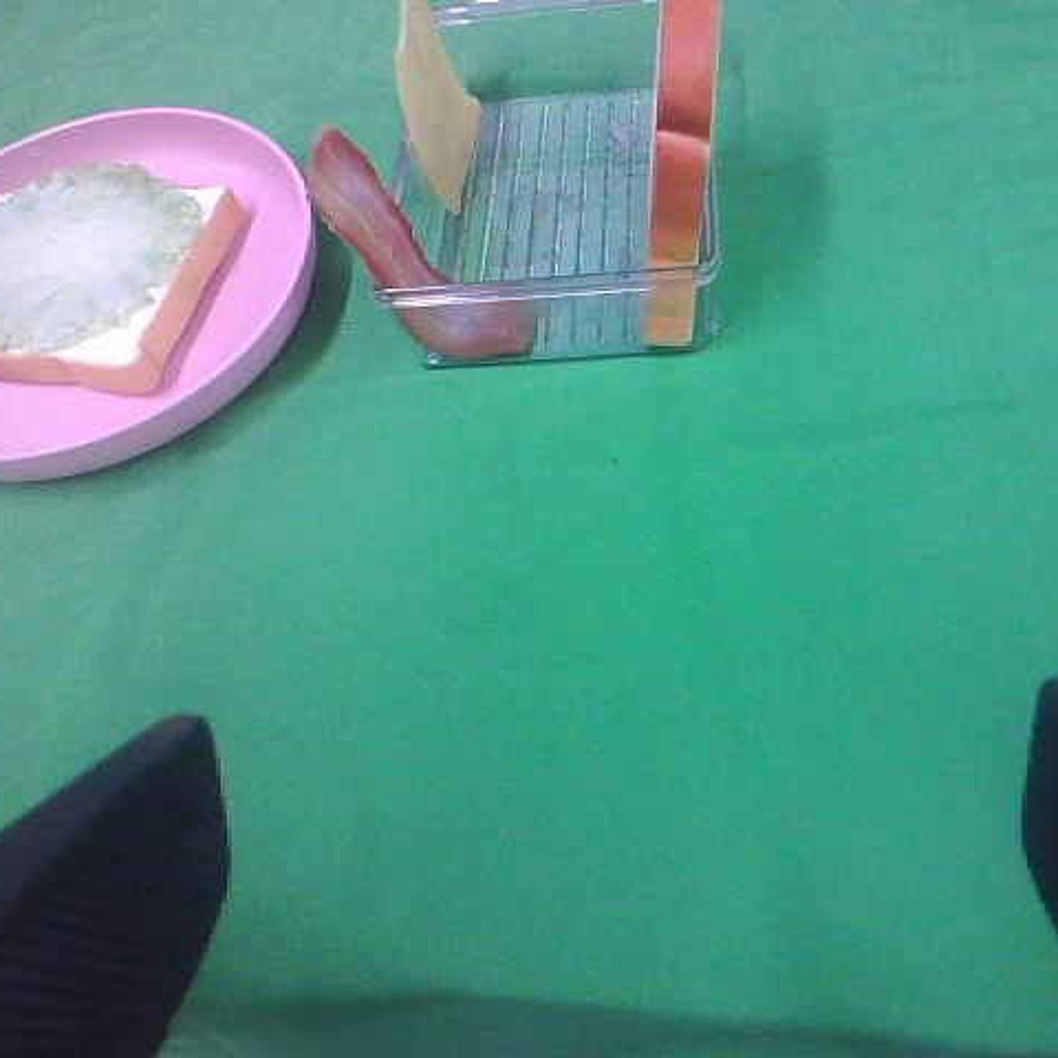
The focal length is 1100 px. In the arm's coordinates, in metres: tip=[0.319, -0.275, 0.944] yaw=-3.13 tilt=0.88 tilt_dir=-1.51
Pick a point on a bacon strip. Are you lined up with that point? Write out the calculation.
Bacon strip: at (351, 197)
Going straight down, the gripper lands at: (638, 982)
Gap right in the picture ≈ -0.096 m
Gap up in the picture ≈ 0.258 m
Picture right, in the arm's axes = (cos(yaw), sin(yaw)) = (cos(-3.13), sin(-3.13)) = (-1.000, -0.012)
Picture up, in the arm's axes = (-sin(yaw), cos(yaw)) = (0.012, -1.000)
Move = gap right · picture right + gap up · picture up = -0.096 · (-1.000, -0.012) + 0.258 · (0.012, -1.000) = (0.099, -0.257) m
Target = tip + move = (0.319, -0.275) + (0.099, -0.257) = (0.418, -0.532) m
Distance to move = √(0.099² + (-0.257)²) = 0.275 m
Lined up (within 0.02 m)? 0.275 ≥ 0.02, so no
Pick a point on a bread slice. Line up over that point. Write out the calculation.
Bread slice: at (122, 358)
Going straight down, the gripper lands at: (638, 982)
Gap right in the picture ≈ -0.196 m
Gap up in the picture ≈ 0.229 m
Picture right, in the arm's axes = (cos(yaw), sin(yaw)) = (cos(-3.13), sin(-3.13)) = (-1.000, -0.012)
Picture up, in the arm's axes = (-sin(yaw), cos(yaw)) = (0.012, -1.000)
Move = gap right · picture right + gap up · picture up = -0.196 · (-1.000, -0.012) + 0.229 · (0.012, -1.000) = (0.199, -0.227) m
Target = tip + move = (0.319, -0.275) + (0.199, -0.227) = (0.518, -0.502) m
Distance to move = √(0.199² + (-0.227)²) = 0.302 m
Already lined up (within 0.02 m)? 0.302 ≥ 0.02, so no
